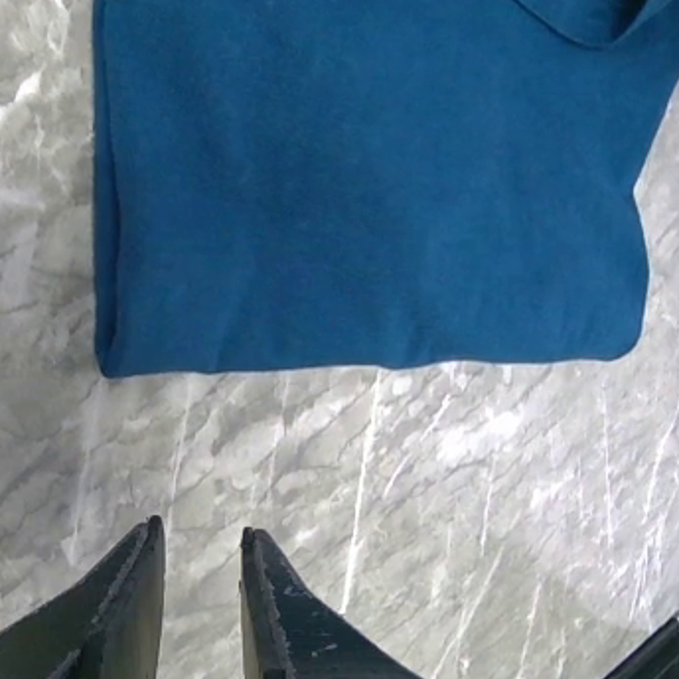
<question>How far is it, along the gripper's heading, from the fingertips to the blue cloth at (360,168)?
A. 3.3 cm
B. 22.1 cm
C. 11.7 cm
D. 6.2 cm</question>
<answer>C</answer>
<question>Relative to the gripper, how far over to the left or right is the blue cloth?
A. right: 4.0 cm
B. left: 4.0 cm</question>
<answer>A</answer>
